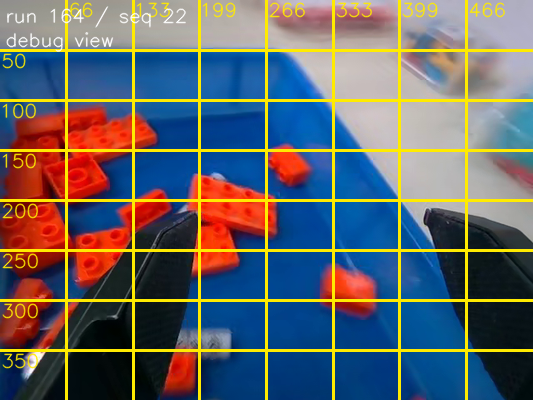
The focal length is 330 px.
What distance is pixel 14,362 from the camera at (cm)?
15.1 cm.

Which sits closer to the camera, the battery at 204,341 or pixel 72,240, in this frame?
The battery at 204,341.

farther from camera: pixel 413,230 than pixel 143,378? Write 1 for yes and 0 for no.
1

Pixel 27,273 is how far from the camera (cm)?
17.9 cm.

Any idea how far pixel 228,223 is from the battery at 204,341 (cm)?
7.4 cm.

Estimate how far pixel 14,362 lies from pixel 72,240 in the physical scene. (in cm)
7.1 cm.

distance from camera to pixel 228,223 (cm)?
21.4 cm.

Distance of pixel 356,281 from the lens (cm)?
20.2 cm.

